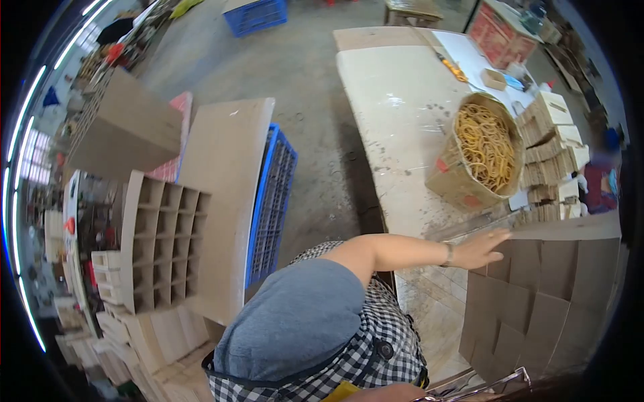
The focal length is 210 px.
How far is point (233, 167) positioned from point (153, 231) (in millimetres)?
511

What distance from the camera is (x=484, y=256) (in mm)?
308

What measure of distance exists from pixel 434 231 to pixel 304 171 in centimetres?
96.7

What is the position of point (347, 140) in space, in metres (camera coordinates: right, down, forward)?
(0.190, -0.381, 1.369)

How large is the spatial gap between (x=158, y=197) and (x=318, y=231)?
944mm

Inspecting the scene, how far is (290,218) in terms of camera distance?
134.6 cm

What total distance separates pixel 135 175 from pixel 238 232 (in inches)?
20.88

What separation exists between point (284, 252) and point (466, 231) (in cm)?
110.8

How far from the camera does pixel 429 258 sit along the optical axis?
33.6cm

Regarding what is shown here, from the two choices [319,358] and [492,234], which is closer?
[319,358]

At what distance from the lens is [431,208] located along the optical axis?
57.0cm

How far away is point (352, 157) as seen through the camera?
1337 mm

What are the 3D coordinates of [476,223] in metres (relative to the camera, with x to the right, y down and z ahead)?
(0.522, 0.091, 0.535)

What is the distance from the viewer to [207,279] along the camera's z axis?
0.88 m

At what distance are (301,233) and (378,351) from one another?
117.6cm

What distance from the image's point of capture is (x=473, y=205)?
0.48 meters

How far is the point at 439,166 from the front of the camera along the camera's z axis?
466 millimetres

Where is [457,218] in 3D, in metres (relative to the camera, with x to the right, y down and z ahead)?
(0.446, 0.072, 0.557)

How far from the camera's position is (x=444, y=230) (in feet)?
1.82
